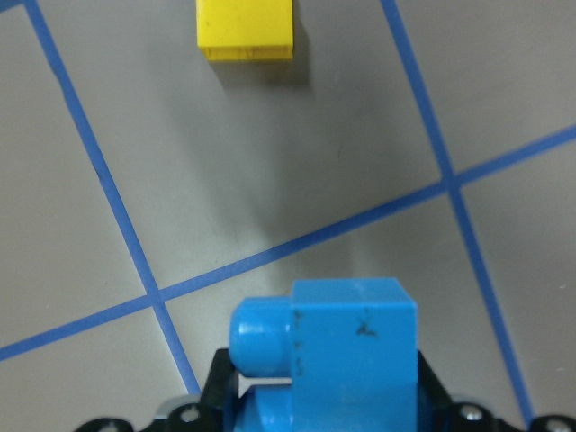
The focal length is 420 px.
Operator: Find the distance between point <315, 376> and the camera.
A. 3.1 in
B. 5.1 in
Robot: B
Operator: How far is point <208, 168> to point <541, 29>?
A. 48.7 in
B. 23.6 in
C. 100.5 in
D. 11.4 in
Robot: D
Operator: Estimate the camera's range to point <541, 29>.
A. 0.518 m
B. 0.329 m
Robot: B
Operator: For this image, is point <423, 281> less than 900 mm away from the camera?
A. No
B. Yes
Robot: B
